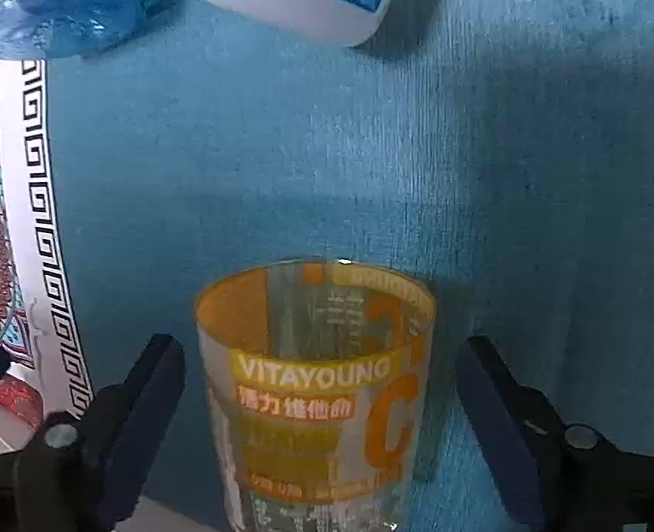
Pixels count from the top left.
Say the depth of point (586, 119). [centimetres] 9.8 centimetres
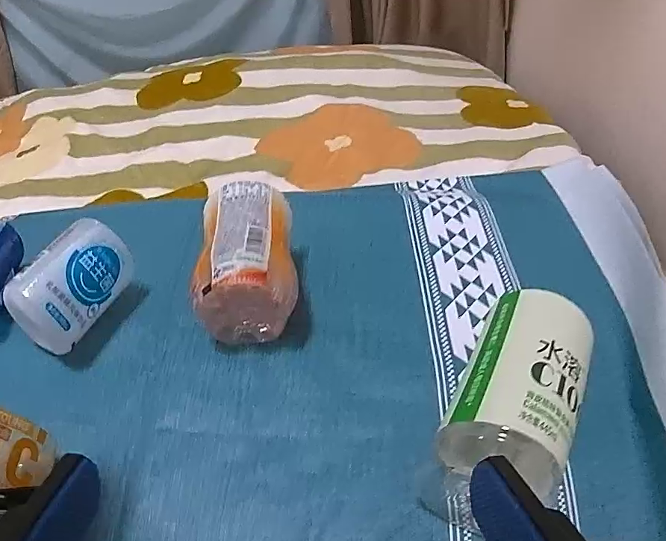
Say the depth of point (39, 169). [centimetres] 79.9 centimetres
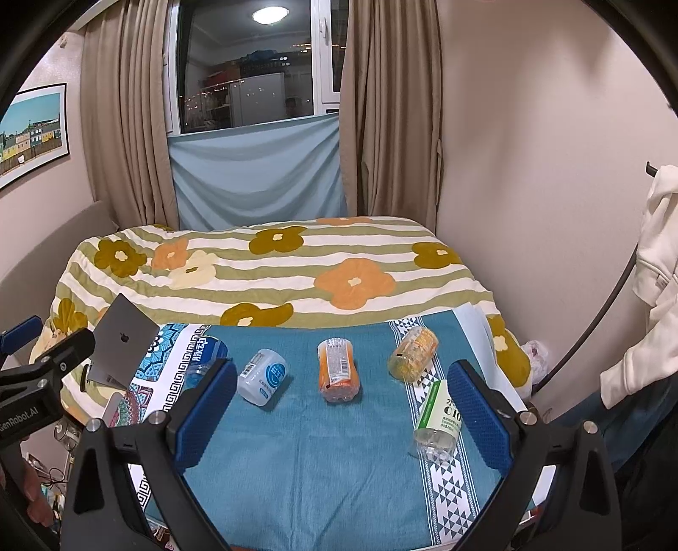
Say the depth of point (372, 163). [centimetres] 132.7 centimetres
